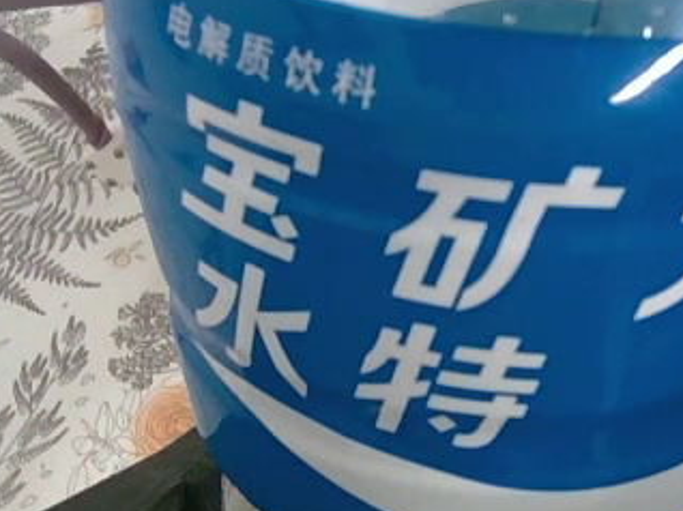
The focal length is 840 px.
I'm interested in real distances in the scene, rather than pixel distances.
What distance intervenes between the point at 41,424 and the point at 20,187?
0.408 feet

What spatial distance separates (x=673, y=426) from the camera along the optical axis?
0.195ft

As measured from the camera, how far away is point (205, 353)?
0.07 metres

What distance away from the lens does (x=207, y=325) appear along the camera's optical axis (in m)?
0.06

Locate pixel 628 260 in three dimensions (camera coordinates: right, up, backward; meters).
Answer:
(0.017, 0.000, -0.050)

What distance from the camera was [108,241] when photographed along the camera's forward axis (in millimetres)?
434

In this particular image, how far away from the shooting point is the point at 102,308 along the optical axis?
1.373 ft

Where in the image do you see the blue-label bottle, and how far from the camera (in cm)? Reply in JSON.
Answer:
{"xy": [505, 278], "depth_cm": 5.0}

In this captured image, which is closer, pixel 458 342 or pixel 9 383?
pixel 458 342

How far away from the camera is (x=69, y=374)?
1.328 ft

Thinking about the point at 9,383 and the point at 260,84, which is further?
the point at 9,383

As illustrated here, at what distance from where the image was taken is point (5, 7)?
496 mm

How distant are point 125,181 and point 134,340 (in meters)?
0.09

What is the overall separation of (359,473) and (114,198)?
40.1 cm

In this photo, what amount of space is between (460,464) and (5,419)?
0.38 metres

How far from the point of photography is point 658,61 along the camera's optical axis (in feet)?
0.15

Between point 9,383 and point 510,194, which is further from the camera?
point 9,383

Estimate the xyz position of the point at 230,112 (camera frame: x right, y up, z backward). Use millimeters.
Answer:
(-6, 9, -52)
